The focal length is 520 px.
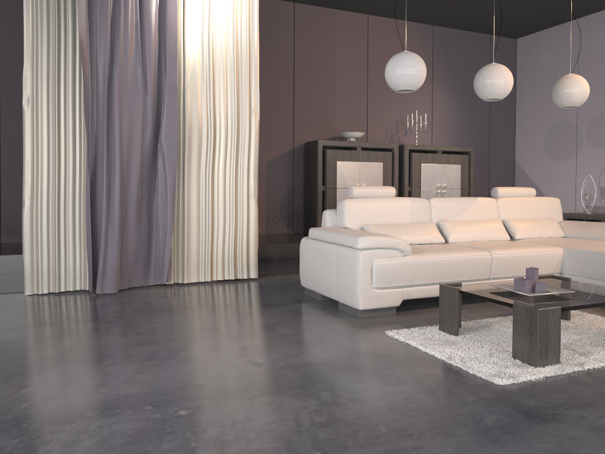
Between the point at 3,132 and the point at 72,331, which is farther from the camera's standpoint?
the point at 3,132

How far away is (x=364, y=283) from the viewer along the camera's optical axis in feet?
10.9

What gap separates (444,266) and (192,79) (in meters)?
2.59

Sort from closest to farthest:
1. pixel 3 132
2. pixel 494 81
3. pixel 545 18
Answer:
pixel 494 81, pixel 3 132, pixel 545 18

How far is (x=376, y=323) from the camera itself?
3245 millimetres

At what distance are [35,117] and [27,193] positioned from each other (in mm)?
585

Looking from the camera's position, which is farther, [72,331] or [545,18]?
[545,18]

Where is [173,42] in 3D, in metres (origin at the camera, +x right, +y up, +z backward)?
(-1.05, 1.29, -4.27)

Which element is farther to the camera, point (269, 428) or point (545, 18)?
point (545, 18)

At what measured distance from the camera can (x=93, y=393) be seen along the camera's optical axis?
2.11m

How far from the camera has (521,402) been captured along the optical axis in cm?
205

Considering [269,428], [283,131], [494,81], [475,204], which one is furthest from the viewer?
[283,131]

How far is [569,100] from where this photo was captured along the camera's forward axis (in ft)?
14.8

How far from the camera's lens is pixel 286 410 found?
6.42ft

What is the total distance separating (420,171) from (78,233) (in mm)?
3974

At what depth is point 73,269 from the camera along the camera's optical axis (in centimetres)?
413

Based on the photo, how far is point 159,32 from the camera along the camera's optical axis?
14.0ft

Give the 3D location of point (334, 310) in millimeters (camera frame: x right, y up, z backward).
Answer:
(217, -747, -3589)

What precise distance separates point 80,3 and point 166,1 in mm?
660

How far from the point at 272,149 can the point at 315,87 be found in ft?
3.08

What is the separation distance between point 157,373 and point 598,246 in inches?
130

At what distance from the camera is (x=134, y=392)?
6.95 feet

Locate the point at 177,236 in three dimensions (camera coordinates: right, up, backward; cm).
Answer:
(-107, -30, -448)
